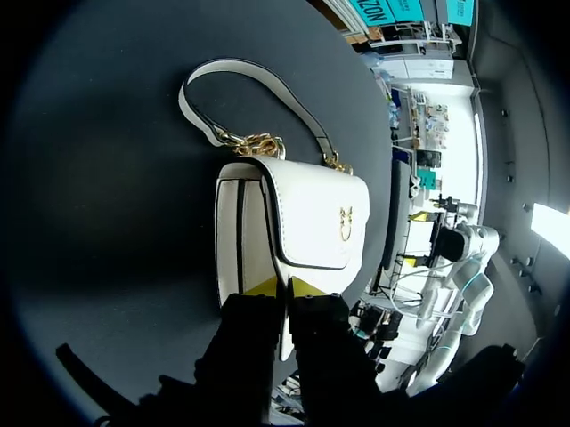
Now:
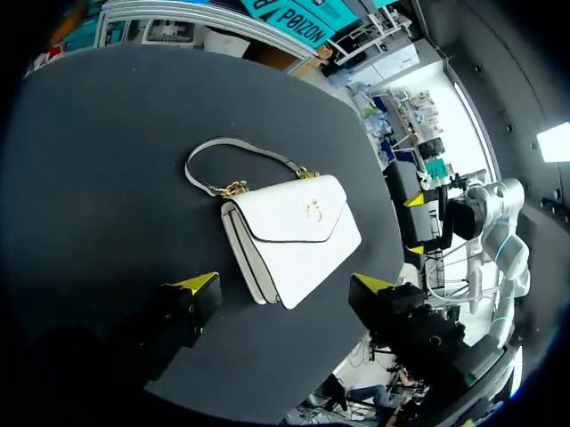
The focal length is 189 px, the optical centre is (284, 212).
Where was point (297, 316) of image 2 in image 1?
hidden
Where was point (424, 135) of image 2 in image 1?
[426, 144]
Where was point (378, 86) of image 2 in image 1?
[401, 81]
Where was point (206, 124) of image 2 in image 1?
[267, 59]
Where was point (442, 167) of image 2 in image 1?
[432, 180]
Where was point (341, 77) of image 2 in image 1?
[369, 59]
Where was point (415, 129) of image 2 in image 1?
[420, 134]
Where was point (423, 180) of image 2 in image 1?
[414, 186]
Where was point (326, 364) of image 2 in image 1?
hidden
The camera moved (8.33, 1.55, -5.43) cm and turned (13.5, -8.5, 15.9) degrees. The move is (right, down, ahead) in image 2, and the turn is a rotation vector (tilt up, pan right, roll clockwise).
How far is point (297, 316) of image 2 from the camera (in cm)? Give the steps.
Same point in image 1: hidden, so can't triangulate
Estimated depth ≈ 26.0 cm
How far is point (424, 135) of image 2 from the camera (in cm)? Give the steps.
Same point in image 1: (426, 144)
Lens distortion: too large to triangulate
Estimated depth ≈ 326.6 cm
